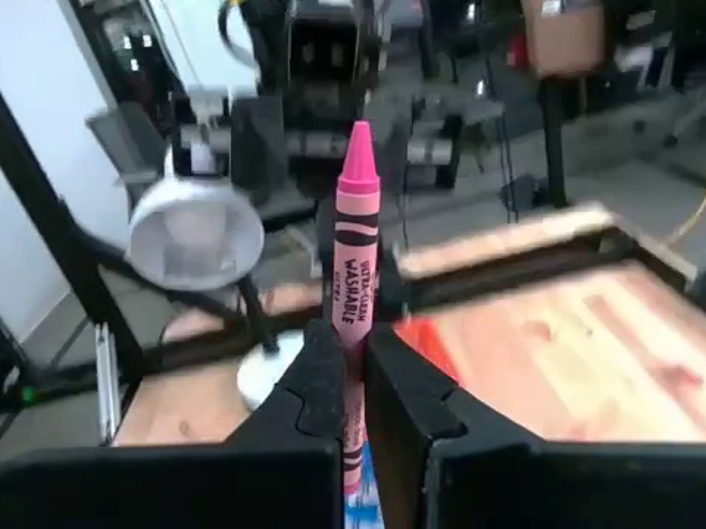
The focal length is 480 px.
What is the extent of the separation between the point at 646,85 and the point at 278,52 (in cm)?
349.9

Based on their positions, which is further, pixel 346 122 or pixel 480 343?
pixel 480 343

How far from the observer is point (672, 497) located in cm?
3.7

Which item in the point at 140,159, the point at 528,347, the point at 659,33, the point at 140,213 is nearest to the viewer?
the point at 140,213

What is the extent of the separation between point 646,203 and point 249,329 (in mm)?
2407

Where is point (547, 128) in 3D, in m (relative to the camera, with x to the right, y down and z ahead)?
(0.995, -0.700, 2.525)

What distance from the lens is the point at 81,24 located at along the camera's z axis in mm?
3059

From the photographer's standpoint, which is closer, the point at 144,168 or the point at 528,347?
the point at 528,347

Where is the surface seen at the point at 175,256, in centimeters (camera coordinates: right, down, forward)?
(-18.5, -0.8, 48.3)

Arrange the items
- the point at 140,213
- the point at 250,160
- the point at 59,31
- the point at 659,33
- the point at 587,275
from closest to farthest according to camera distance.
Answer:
the point at 250,160
the point at 140,213
the point at 587,275
the point at 659,33
the point at 59,31

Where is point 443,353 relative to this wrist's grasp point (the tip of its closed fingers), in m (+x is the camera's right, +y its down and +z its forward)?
(0.093, 0.077, 0.409)

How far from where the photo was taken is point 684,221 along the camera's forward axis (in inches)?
87.21

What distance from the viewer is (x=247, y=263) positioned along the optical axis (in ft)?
1.639

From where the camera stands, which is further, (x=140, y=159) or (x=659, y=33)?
(x=140, y=159)

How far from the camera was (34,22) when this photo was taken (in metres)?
2.693

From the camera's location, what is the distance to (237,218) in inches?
18.35

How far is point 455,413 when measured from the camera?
0.218 feet

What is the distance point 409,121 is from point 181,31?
3039 mm

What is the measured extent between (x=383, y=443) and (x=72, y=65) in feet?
11.929

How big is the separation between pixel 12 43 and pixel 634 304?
10.622ft

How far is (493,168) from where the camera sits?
3342 millimetres

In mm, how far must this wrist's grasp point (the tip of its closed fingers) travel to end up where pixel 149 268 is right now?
416

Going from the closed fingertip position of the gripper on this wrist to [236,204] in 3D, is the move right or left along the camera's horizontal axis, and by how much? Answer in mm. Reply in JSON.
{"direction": "left", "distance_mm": 115}

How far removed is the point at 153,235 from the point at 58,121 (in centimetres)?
292.7

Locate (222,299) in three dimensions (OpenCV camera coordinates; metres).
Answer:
(-0.187, 0.049, 0.671)

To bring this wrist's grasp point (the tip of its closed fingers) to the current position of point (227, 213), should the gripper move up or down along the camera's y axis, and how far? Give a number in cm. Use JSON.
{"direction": "up", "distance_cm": 6.8}

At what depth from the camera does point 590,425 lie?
46.3 centimetres
